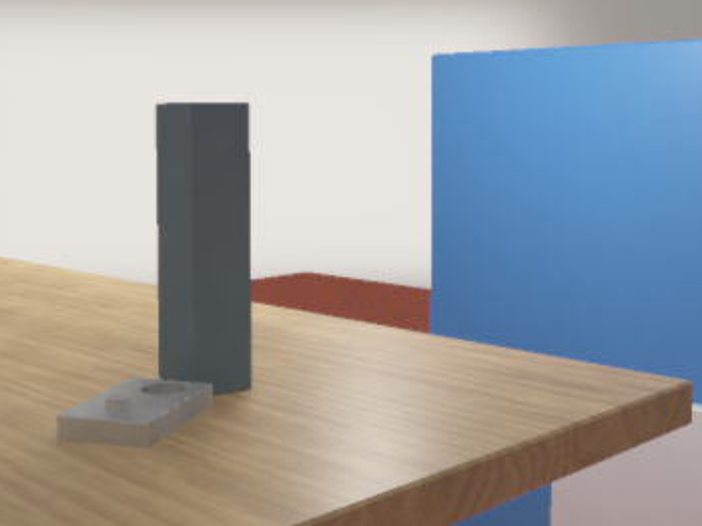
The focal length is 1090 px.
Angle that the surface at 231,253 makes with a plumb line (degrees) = 0
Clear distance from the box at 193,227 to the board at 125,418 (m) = 0.010
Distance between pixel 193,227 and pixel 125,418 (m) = 0.136
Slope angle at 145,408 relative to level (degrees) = 0
